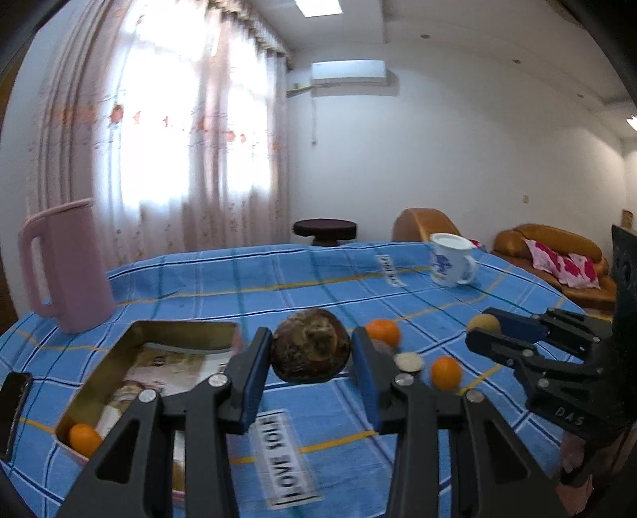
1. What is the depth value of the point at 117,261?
approximately 82.7 centimetres
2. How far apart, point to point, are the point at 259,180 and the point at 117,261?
approximately 152.3 centimetres
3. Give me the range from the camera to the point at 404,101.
approximately 201.2 centimetres
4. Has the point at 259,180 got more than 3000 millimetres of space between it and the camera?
no
